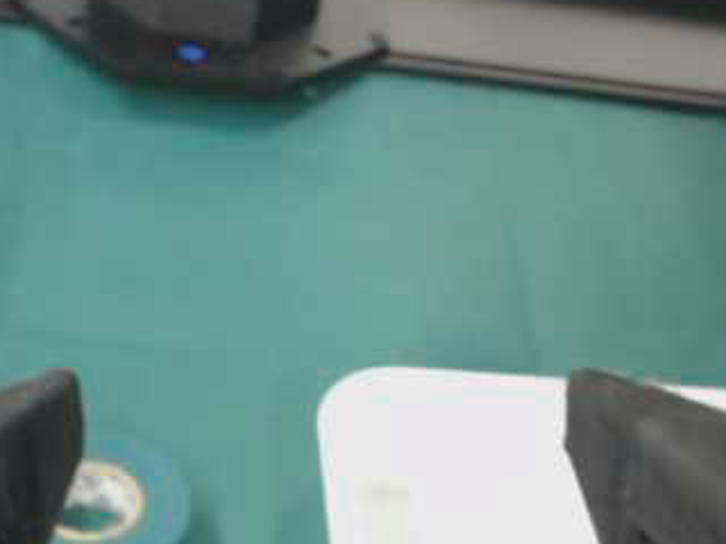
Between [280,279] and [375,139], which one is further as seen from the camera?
[375,139]

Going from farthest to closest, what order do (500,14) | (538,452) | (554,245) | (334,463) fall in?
(500,14), (554,245), (538,452), (334,463)

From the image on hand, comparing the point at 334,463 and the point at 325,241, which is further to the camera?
the point at 325,241

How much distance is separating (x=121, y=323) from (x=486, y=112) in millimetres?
280

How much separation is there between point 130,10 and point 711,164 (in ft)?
1.046

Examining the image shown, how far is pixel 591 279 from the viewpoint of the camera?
68.7 centimetres

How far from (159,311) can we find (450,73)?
0.900ft

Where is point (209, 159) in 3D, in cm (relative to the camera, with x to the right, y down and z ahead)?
(-7.4, -5.4, 71.4)

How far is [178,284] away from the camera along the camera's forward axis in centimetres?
63.0

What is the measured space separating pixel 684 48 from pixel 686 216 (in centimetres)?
17.5

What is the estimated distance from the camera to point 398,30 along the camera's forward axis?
84.1 cm

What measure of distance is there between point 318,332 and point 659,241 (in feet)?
0.654

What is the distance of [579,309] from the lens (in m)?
0.667

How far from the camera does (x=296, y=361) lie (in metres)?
0.601

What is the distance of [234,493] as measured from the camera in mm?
534

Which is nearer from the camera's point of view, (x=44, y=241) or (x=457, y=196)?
(x=44, y=241)

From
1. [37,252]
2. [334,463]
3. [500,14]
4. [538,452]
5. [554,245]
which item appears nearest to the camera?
[334,463]

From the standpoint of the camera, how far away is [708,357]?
65.4cm

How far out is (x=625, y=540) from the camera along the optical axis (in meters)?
0.137

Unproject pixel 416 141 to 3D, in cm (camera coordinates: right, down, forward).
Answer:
(2.7, -6.7, 76.2)

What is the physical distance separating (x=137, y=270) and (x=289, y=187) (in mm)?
105

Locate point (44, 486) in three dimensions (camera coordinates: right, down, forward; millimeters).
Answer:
(-31, 21, 142)

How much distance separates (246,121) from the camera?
74.9cm
